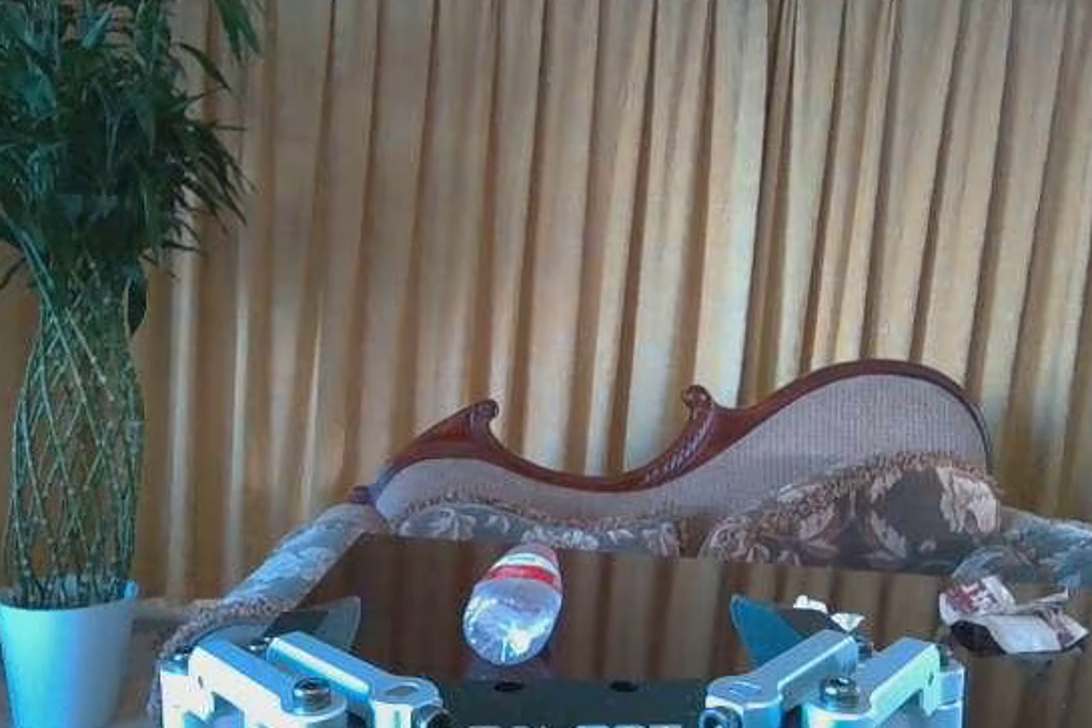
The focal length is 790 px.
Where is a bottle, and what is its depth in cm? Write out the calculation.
Position in the image: (515, 602)
Edge pixels: (475, 583), (555, 624)
Span in the image = sqrt((555 - 475)^2 + (624 - 583)^2) = 90 px
Actual span ≈ 6.9 cm
Distance = focal length * actual span / span in the image = 790 * 6.9 / 90 = 60.6 cm
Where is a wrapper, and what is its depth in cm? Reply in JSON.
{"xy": [1010, 622], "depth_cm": 73.4}
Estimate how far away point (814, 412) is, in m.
2.093
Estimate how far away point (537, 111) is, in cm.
257.0
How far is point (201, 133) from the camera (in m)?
2.006
